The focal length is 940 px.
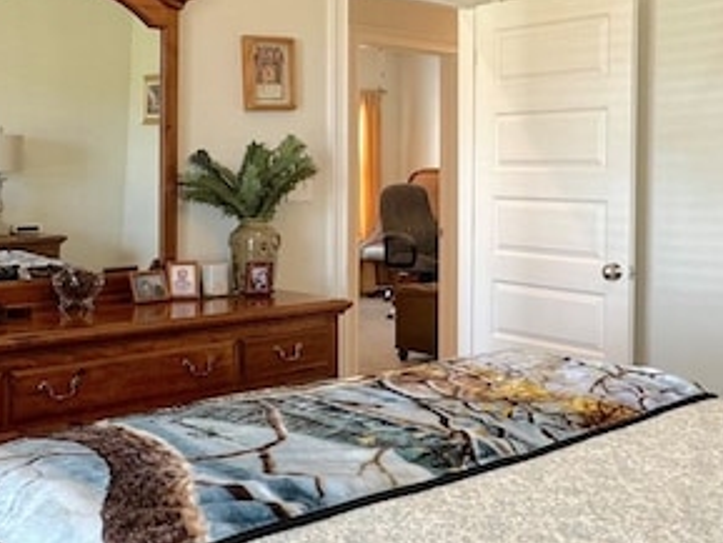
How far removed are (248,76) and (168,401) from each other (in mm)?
1303

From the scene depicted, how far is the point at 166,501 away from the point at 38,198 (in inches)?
70.9

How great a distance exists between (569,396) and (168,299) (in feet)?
4.95

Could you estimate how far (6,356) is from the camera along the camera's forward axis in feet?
7.58

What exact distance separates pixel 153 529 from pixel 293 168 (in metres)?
2.22

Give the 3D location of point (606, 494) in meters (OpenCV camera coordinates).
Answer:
(0.36, 0.33, 1.45)

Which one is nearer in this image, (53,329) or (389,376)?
(389,376)

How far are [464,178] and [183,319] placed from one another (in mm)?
2028

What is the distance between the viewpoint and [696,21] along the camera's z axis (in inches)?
143

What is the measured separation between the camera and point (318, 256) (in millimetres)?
3678

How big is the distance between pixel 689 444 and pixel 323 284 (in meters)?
2.14

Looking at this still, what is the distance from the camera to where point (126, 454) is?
1.43 meters

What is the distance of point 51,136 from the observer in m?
2.87

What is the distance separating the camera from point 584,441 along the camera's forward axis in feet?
5.59

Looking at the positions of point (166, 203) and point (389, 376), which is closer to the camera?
point (389, 376)

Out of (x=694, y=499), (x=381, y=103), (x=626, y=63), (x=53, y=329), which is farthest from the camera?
(x=381, y=103)

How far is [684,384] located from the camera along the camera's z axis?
81.9 inches

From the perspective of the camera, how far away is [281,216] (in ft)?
11.6

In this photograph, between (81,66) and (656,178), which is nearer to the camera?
(81,66)

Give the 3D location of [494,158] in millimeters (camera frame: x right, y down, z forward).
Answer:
(589, -509, 4183)

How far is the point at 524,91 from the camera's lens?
158 inches

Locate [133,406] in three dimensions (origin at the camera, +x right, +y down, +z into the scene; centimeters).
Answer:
(-62, 36, 257)

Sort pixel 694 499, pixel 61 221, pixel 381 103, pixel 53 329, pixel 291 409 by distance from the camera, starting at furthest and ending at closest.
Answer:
pixel 381 103
pixel 61 221
pixel 53 329
pixel 291 409
pixel 694 499
